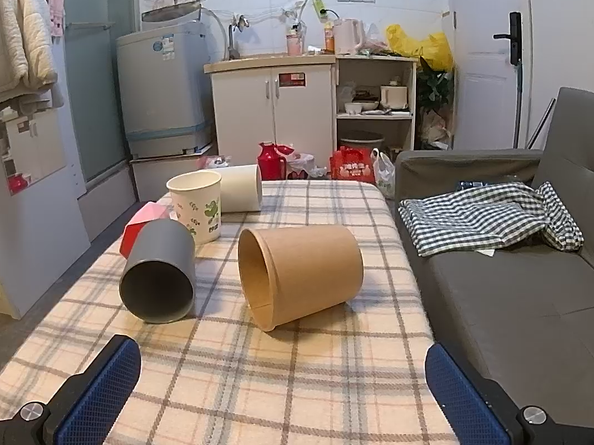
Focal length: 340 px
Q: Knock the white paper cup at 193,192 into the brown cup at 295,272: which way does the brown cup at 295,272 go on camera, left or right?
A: Right
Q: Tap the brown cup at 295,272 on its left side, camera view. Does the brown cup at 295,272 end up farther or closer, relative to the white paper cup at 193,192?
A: Farther
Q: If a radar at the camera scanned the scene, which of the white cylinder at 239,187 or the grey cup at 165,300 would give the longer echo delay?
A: The white cylinder
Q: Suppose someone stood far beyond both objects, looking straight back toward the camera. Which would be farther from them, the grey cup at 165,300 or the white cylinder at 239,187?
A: The grey cup
